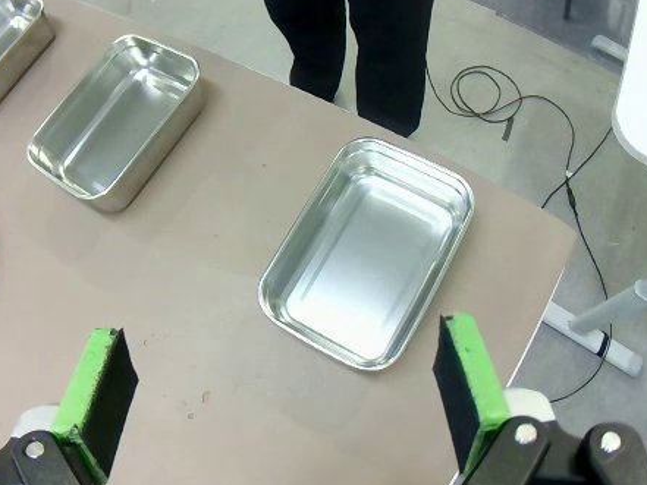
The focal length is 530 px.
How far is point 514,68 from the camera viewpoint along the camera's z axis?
158.5cm

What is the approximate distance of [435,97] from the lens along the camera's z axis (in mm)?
1568

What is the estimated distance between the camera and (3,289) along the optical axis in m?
0.491

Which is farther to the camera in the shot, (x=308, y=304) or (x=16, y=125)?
(x=16, y=125)

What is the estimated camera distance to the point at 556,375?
123.9cm

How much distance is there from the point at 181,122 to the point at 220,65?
94 mm

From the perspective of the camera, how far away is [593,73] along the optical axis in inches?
61.43

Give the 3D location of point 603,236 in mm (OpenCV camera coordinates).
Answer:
(800, -10, 1366)

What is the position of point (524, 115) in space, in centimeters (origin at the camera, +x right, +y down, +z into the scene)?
(62.6, -38.4, 152.4)

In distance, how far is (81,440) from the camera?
0.318 ft

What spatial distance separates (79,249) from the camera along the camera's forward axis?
501 mm

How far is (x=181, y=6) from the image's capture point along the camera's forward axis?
179.2cm

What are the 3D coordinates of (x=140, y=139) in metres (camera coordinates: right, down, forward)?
(-0.198, -0.111, 0.542)

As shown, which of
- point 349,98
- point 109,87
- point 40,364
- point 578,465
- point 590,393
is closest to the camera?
point 578,465

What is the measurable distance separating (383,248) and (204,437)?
23.3cm

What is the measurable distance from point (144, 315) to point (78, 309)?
0.239ft

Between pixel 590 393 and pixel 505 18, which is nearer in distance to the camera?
pixel 590 393

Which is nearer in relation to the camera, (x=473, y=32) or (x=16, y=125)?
(x=16, y=125)

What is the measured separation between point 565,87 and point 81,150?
1.516 meters

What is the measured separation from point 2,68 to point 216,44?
1.262m

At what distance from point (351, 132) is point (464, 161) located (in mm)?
1041

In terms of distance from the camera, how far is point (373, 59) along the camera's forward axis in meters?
1.115

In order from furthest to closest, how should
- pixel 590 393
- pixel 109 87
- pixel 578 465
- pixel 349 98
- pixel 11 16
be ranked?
1. pixel 349 98
2. pixel 590 393
3. pixel 11 16
4. pixel 109 87
5. pixel 578 465
